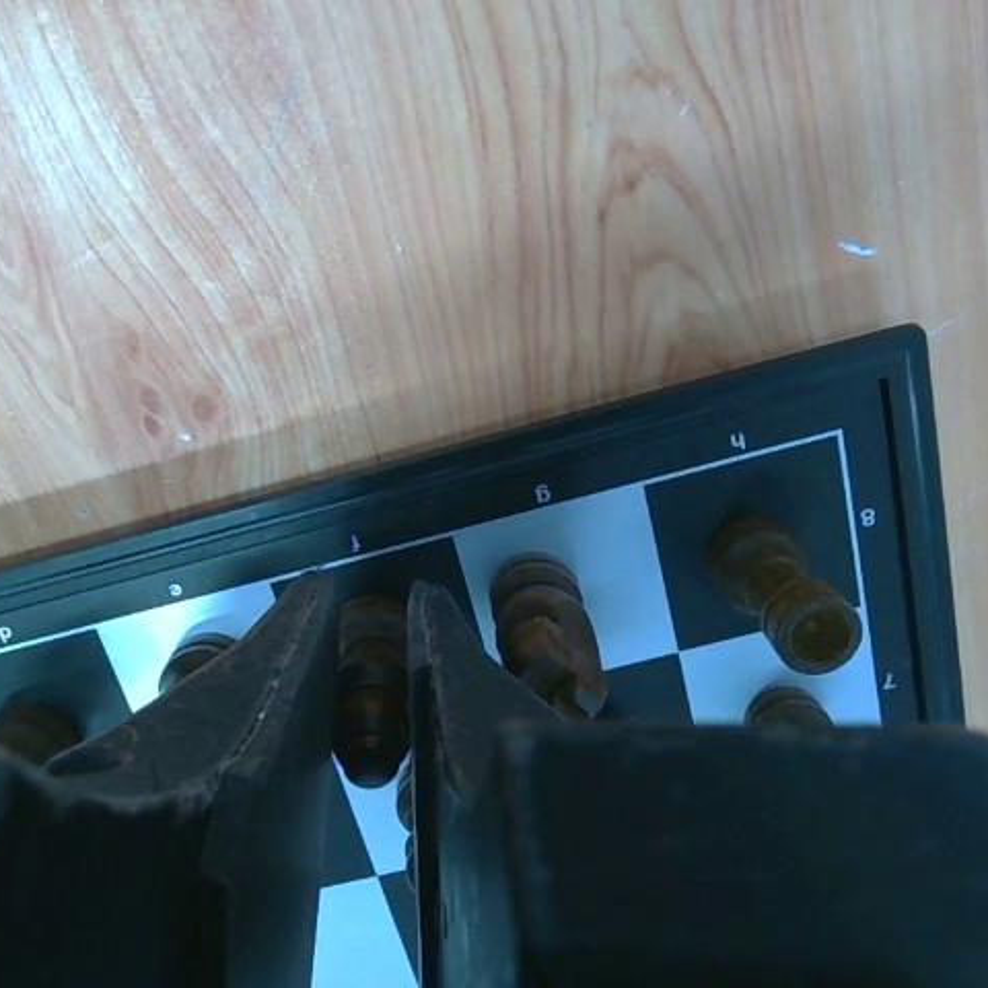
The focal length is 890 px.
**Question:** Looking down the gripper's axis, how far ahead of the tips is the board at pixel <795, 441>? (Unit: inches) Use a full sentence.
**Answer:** Projected onto the approach axis, the distance from the fingertips to the board at pixel <795, 441> comes to 1.0 in.

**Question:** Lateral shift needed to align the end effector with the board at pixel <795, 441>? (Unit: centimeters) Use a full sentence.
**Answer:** The TCP must translate sideways to align with the board at pixel <795, 441>, by 7.5 cm to the right.

